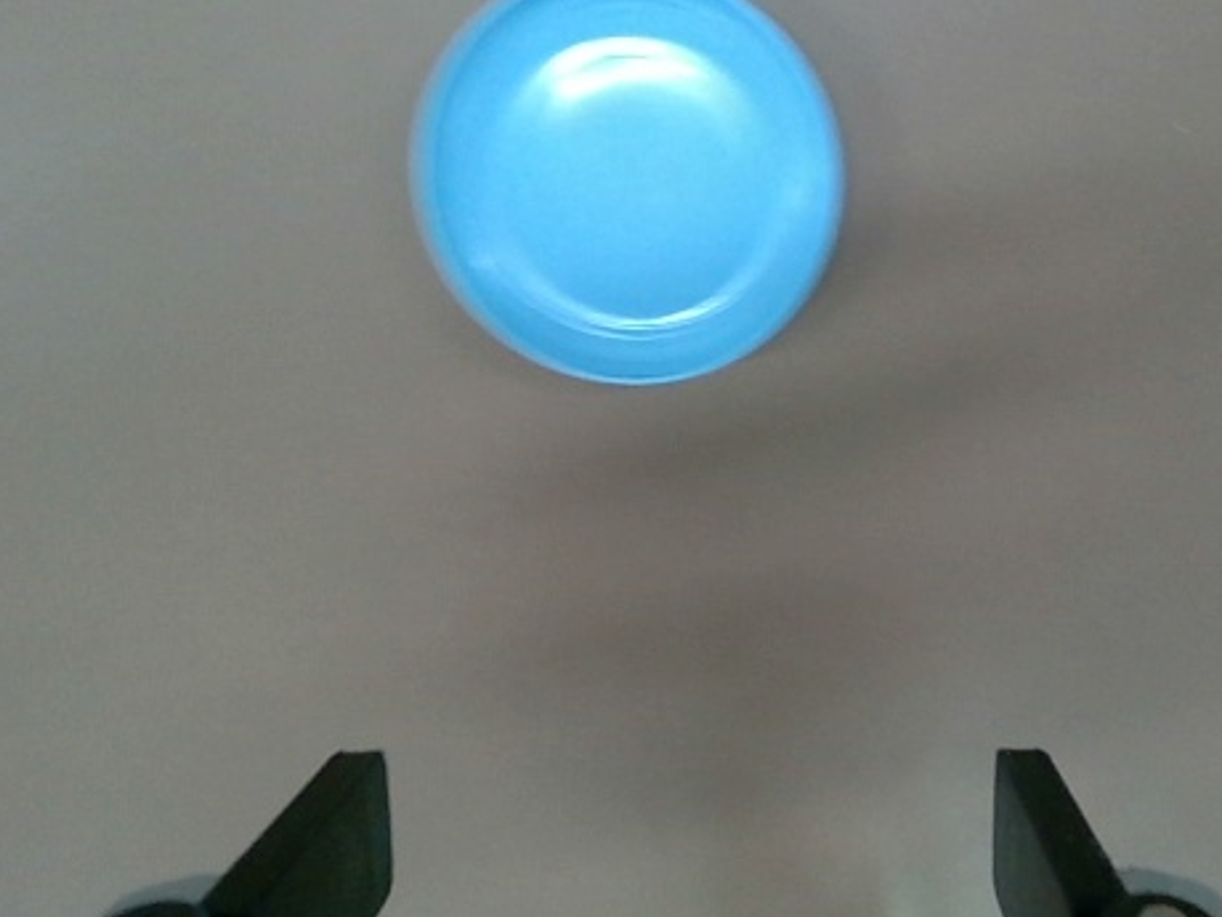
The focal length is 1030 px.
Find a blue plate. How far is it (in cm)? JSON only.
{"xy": [630, 179], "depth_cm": 50.4}
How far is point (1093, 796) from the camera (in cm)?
62.5
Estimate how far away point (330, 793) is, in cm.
13.4
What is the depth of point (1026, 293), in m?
0.527
